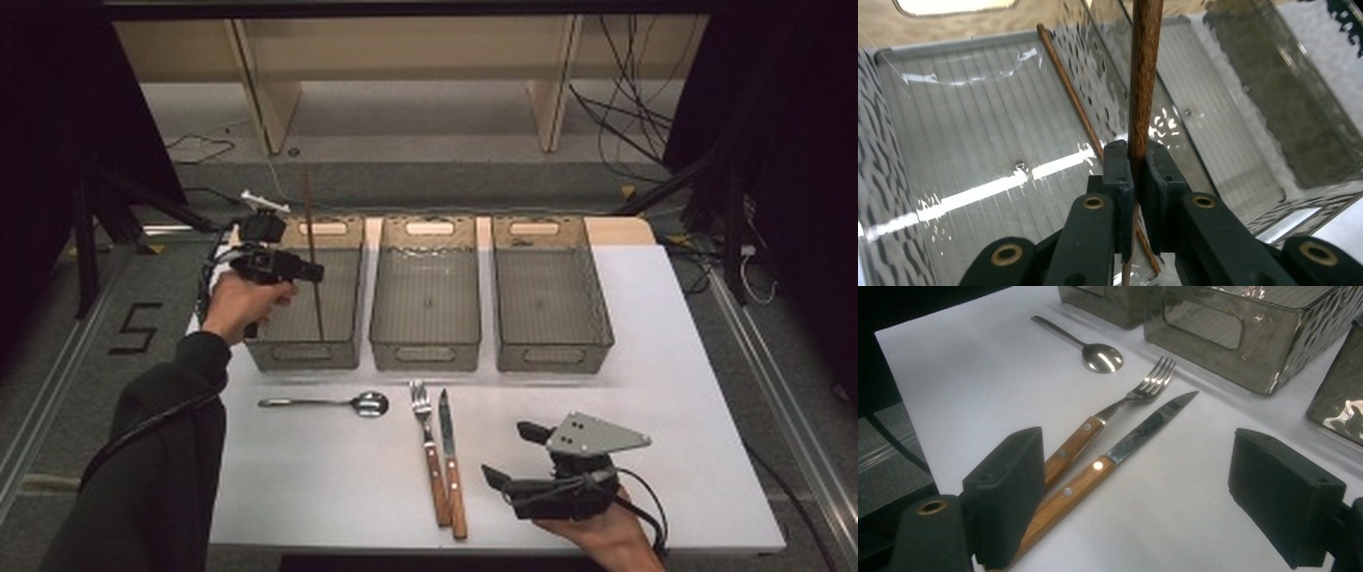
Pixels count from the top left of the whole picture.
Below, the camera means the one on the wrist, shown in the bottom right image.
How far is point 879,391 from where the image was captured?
1.150 meters

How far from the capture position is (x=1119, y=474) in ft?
0.649

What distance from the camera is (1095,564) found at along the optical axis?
15.9cm

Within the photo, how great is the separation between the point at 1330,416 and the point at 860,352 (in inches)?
55.24

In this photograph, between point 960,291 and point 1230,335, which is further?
point 960,291

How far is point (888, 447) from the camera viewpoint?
1.144 metres

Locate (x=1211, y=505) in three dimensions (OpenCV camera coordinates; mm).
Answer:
(63, 48, 175)

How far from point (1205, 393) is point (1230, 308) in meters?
0.071

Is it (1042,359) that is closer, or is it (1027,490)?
(1027,490)

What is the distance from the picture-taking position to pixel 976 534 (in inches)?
2.63

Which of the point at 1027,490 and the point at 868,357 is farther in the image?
the point at 868,357

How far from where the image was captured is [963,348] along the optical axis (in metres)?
0.344

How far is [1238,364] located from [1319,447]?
0.280 ft

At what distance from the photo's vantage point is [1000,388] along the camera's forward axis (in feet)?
0.923

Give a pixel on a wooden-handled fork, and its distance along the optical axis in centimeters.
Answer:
(1087, 431), 20.2 centimeters

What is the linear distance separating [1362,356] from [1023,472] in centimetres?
19.7

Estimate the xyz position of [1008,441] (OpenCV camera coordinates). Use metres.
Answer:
(-0.032, 0.004, 0.088)

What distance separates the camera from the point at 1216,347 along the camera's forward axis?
238 millimetres
